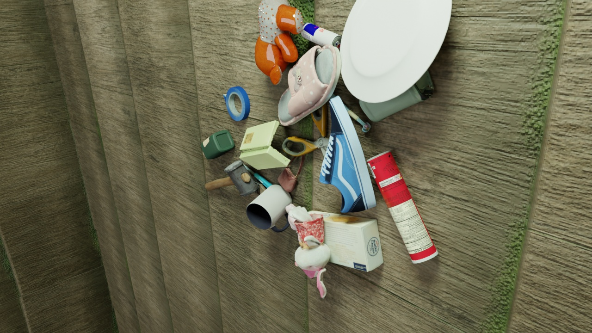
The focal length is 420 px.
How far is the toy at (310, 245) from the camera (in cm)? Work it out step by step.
Edge pixels: (306, 210), (320, 296)
Actual size across the view ≈ 19.5 cm
Size in pixels = sqrt((320 - 306)^2 + (296 - 210)^2) = 87 px
Depth = focal length * actual size / size in pixels = 420 * 19.5 / 87 = 94.1 cm
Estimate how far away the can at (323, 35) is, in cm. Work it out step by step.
Edge pixels: (302, 29), (340, 44)
Actual size across the view ≈ 8.3 cm
Size in pixels = sqrt((340 - 302)^2 + (44 - 29)^2) = 41 px
Depth = focal length * actual size / size in pixels = 420 * 8.3 / 41 = 85.0 cm
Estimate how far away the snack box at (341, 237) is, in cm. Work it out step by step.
Edge pixels: (309, 211), (383, 262)
Actual size across the view ≈ 20.7 cm
Size in pixels = sqrt((383 - 309)^2 + (262 - 211)^2) = 90 px
Depth = focal length * actual size / size in pixels = 420 * 20.7 / 90 = 96.6 cm
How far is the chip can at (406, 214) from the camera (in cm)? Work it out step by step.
Edge pixels: (377, 155), (426, 260)
Actual size across the view ≈ 22.5 cm
Size in pixels = sqrt((426 - 377)^2 + (260 - 155)^2) = 116 px
Depth = focal length * actual size / size in pixels = 420 * 22.5 / 116 = 81.5 cm
